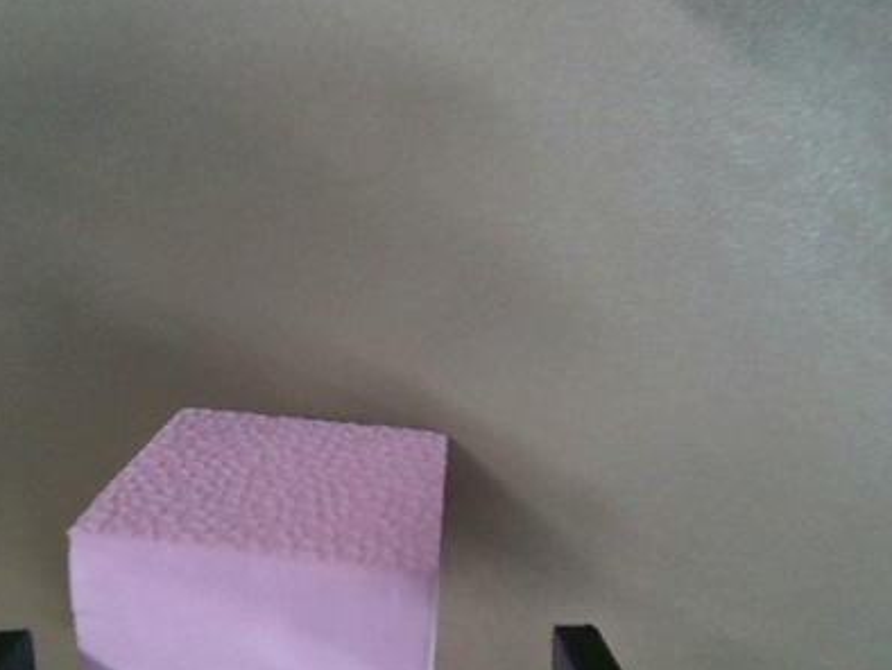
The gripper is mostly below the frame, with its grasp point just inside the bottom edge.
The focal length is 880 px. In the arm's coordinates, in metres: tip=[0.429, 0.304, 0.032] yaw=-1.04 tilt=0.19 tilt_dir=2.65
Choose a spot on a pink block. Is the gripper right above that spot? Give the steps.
Pink block: at (261, 668)
Spot straight below the gripper: (296, 639)
Gap right in the image ≈ 0.000 m
Gap up in the image ≈ 0.012 m (as if seen from straight overhead; perspective puts the point's pixel below the landing spot)
Image right, in the arm's axes = (cos(yaw), sin(yaw)) = (cos(-1.04), sin(-1.04)) = (0.506, -0.862)
Image up, in the arm's axes = (-sin(yaw), cos(yaw)) = (0.862, 0.506)
Move = gap right * image right + gap up * image up = 0.000 * (0.506, -0.862) + 0.012 * (0.862, 0.506) = (0.010, 0.006) m
New position = tip + move = (0.429, 0.304) + (0.010, 0.006) = (0.439, 0.310) m
Length of the move = sqrt(0.010^2 + 0.006^2) = 0.012 m
Lined up (within 0.02 m)? 0.012 < 0.02, so yes
